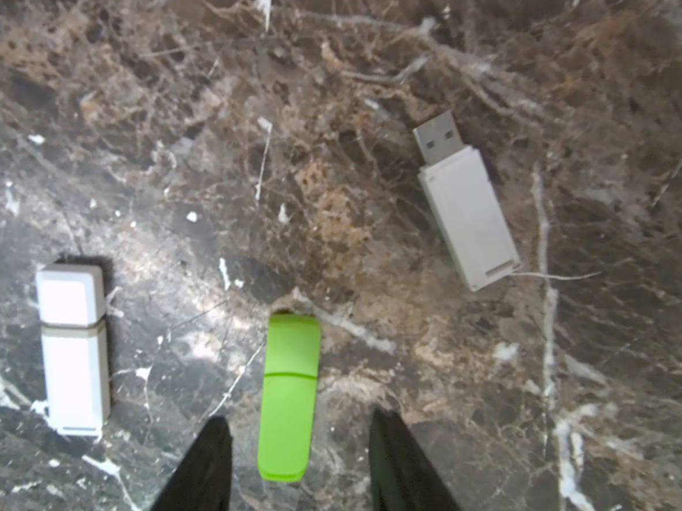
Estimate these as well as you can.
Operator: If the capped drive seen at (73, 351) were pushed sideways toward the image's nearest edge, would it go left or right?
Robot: left
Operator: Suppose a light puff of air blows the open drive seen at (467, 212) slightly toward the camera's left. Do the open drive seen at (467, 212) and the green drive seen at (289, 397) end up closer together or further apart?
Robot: closer together
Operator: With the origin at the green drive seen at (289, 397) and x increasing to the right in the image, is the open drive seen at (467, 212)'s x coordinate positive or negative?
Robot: positive
